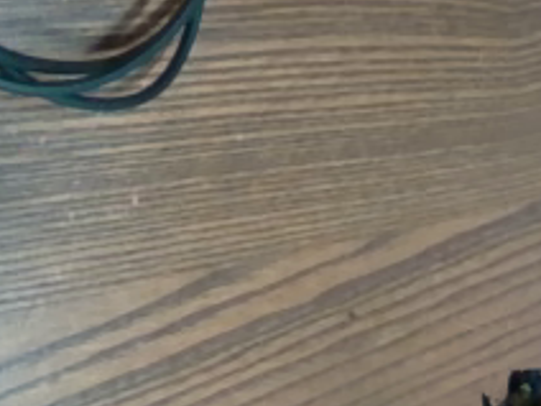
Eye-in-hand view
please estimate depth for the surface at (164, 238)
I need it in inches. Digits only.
10.9
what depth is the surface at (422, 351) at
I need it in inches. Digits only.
14.4
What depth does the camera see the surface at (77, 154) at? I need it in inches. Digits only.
9.8
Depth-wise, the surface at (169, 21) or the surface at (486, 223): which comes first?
surface at (169, 21)
